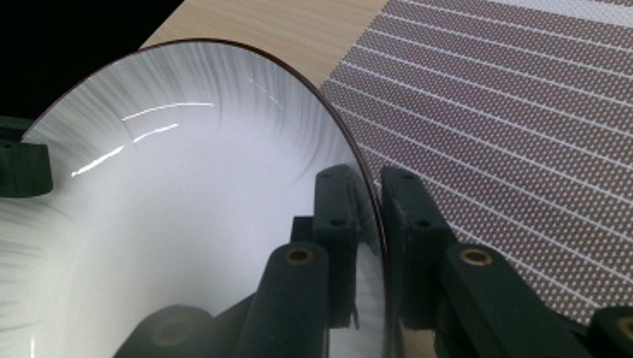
the depth at pixel (114,288) (m)? Answer in a sentence.
The depth of pixel (114,288) is 0.169 m.
Looking at this photo, what's the depth of pixel (253,166) (m)? Answer in a sentence.
The distance from the camera to pixel (253,166) is 0.152 m.
the depth at pixel (432,26) (m)? Answer in a sentence.
The distance between the camera and pixel (432,26) comes out to 0.193 m.
I'm checking: pixel (274,37) further than 0.6 m from the camera? Yes or no?
No.
